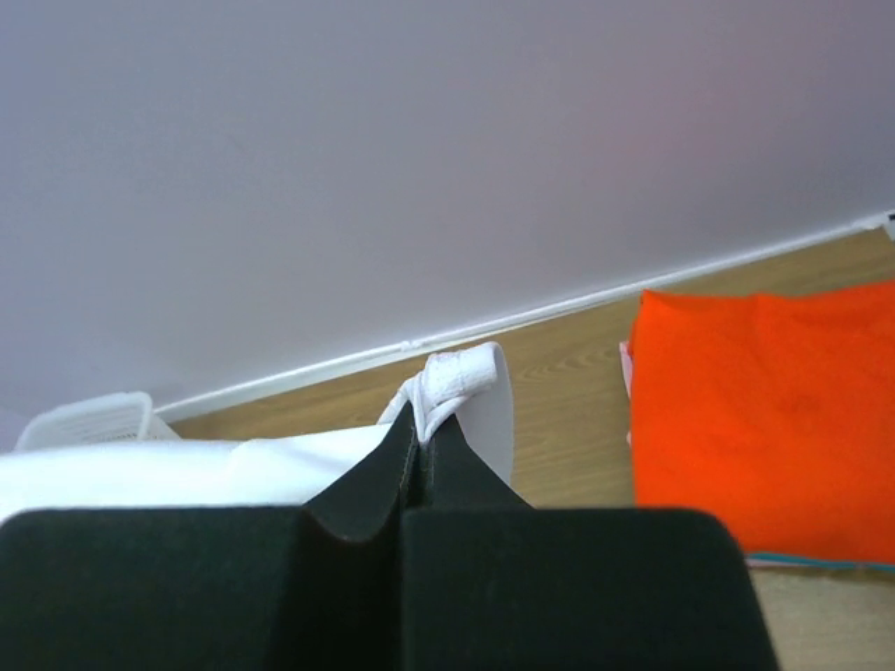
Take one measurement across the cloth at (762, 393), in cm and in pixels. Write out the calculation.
Physical size ≈ 20.6 cm
Edges: (762, 295), (762, 558)
Size in the image = 558 - 295 = 263 px
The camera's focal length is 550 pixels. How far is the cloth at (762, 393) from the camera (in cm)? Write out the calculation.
Distance from the camera = focal length × physical size / size in the image = 550 × 20.6 / 263 = 43.1 cm
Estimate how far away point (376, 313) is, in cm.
64.6
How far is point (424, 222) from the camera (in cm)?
51.5
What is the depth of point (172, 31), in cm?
34.6
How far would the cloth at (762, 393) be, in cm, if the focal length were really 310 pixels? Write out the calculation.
Distance from the camera = focal length × physical size / size in the image = 310 × 20.6 / 263 = 24.3 cm
